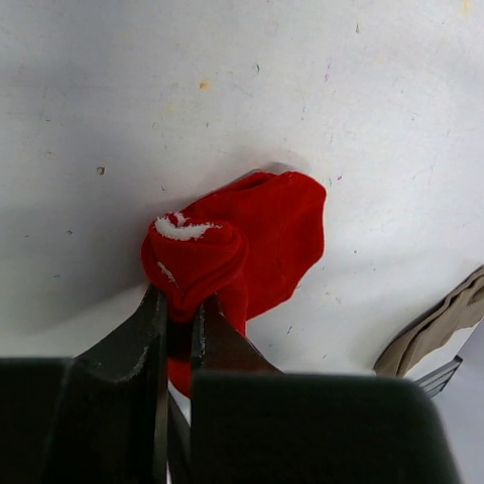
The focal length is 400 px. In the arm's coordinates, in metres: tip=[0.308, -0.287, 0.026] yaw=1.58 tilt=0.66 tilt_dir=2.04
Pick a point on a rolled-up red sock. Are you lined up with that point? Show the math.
Rolled-up red sock: at (243, 244)
Where the gripper would land if lowered vertically: (164, 268)
Gap right in the image ≈ 0.014 m
Gap up in the image ≈ 0.024 m
Image right, in the arm's axes = (cos(yaw), sin(yaw)) = (cos(1.58), sin(1.58)) = (-0.009, 1.000)
Image up, in the arm's axes = (-sin(yaw), cos(yaw)) = (-1.000, -0.009)
Move = gap right × image right + gap up × image up = 0.014 × (-0.009, 1.000) + 0.024 × (-1.000, -0.009) = (-0.024, 0.014) m
New position = tip + move = (0.308, -0.287) + (-0.024, 0.014) = (0.284, -0.273) m
Distance to move = √((-0.024)² + 0.014²) = 0.028 m
Lined up (within 0.02 m)? 0.028 ≥ 0.02, so no
